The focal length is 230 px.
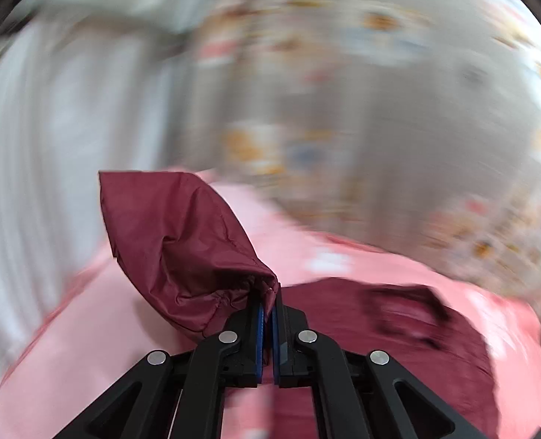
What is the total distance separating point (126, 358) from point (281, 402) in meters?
0.207

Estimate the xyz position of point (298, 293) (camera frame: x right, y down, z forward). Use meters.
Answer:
(0.049, 0.131, 0.393)

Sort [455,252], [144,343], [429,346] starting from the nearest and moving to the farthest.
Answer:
[144,343] < [429,346] < [455,252]

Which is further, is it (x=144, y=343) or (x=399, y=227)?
(x=399, y=227)

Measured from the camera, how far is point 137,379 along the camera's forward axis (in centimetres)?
4.5

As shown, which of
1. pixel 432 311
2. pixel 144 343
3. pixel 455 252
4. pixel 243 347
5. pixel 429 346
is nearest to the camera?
pixel 243 347

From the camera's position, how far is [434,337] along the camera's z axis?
35.2 centimetres

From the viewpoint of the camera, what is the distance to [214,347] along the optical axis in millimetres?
63

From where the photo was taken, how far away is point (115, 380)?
18.1 centimetres

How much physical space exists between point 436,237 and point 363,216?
21.5 centimetres

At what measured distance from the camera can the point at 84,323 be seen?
225mm

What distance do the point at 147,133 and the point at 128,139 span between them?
0.171 feet

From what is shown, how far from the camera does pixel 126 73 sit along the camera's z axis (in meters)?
0.254

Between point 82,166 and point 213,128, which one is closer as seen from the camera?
point 82,166

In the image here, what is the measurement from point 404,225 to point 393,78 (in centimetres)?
34.5

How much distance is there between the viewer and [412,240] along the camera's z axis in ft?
1.703

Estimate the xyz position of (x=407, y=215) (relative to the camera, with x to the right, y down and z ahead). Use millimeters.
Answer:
(330, -15, 483)

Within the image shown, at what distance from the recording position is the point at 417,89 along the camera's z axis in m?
0.331

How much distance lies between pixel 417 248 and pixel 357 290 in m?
0.256

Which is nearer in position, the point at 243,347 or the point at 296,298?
the point at 243,347

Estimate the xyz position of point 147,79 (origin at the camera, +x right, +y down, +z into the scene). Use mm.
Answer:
(-214, -250, 306)

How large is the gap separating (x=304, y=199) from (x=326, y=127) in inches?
7.73

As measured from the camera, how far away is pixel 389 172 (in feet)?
1.471
